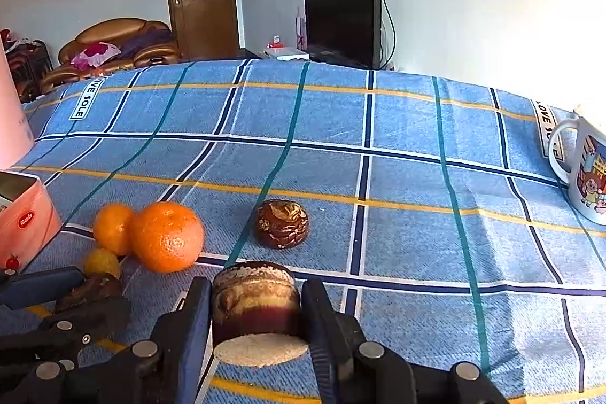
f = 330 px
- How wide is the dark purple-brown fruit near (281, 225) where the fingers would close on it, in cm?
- It's about 3.5 centimeters across.
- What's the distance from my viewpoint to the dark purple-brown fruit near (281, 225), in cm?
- Approximately 20.5 centimeters.
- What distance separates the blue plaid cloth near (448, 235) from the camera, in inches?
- It's about 8.0 inches away.
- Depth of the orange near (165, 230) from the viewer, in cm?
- Close to 18.7 centimeters.
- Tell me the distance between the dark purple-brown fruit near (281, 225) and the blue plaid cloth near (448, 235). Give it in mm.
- It comes to 121 millimeters.
